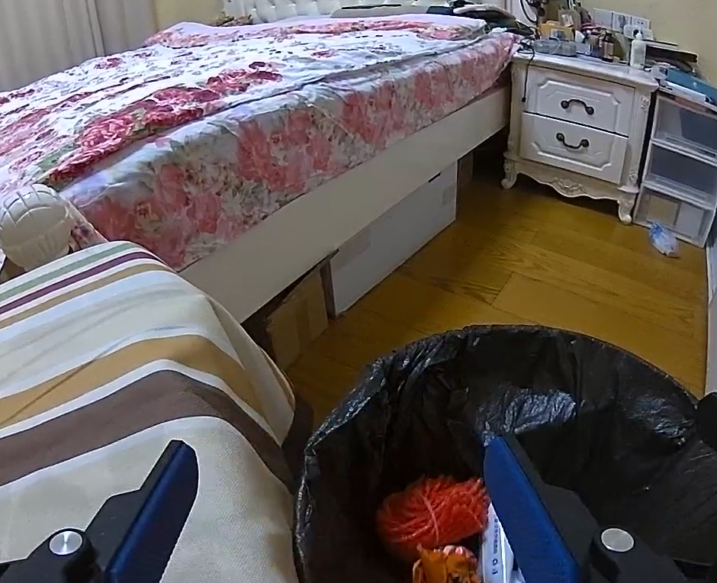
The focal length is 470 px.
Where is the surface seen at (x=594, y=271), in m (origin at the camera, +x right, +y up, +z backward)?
(0.729, 0.073, -1.318)

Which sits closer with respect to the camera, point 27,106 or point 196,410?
point 196,410

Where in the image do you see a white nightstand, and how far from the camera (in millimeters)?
(582, 127), 1455 millimeters

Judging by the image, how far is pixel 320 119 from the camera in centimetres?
82.7

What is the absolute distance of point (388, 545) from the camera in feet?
0.899

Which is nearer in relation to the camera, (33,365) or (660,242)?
(33,365)

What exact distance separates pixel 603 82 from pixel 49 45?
2834 mm

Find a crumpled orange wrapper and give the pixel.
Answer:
[448,581]

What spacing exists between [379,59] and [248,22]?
184.7 centimetres

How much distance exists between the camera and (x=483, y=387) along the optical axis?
0.310 metres

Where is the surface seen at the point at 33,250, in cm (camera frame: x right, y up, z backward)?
(-35.6, 5.2, -42.4)

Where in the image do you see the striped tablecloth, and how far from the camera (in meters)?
(44, 387), 0.194 meters

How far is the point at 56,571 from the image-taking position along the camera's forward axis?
0.182 feet

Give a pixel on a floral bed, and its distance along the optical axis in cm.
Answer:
[242,120], 69.0 cm

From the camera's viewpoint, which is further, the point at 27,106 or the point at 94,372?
the point at 27,106

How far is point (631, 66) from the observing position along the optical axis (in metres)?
1.387

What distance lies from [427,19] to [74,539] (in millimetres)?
1709

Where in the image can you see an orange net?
[433,513]

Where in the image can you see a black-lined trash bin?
[601,372]

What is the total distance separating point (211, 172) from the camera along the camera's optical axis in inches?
26.17

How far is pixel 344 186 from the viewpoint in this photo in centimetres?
95.9

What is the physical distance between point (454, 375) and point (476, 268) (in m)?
1.092

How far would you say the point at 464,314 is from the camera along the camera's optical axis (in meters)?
1.192
